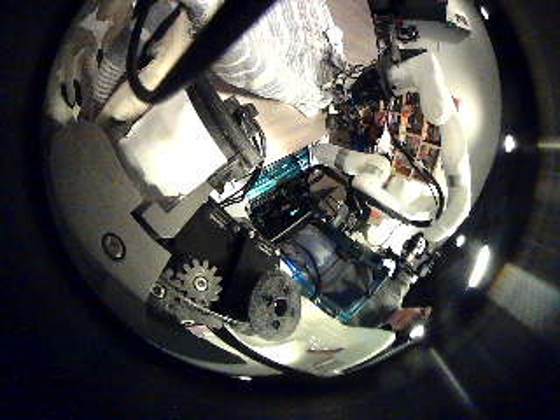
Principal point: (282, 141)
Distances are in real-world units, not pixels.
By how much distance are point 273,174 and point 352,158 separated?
30.4 centimetres

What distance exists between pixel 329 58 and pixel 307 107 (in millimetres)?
187

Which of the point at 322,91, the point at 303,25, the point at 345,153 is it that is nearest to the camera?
the point at 303,25

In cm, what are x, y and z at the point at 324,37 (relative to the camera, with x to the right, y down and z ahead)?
(13.1, -32.3, 33.1)

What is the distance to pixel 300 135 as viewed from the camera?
40.8 centimetres

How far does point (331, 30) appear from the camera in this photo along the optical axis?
33.1 centimetres

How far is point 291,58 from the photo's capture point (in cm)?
29.2

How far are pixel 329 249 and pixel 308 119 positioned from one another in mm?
745

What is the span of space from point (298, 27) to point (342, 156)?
453mm

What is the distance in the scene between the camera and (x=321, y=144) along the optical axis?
587 millimetres

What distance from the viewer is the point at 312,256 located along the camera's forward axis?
579 mm

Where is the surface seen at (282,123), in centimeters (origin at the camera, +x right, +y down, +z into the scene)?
(0.1, -5.0, 35.9)

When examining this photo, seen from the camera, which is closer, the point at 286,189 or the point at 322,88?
the point at 322,88

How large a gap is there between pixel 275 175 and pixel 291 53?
421 millimetres

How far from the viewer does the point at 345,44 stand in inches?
17.40

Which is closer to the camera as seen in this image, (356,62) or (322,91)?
(322,91)

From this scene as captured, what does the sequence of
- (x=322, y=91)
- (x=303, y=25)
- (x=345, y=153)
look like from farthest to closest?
(x=345, y=153) → (x=322, y=91) → (x=303, y=25)

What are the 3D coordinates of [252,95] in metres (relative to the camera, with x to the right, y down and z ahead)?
(-0.068, -0.107, 0.292)

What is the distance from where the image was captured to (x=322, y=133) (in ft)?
1.551

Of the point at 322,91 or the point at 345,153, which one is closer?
the point at 322,91

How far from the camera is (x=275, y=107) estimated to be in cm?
33.5

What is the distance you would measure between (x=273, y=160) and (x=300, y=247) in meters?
0.653

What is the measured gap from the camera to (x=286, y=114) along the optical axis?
0.359 m
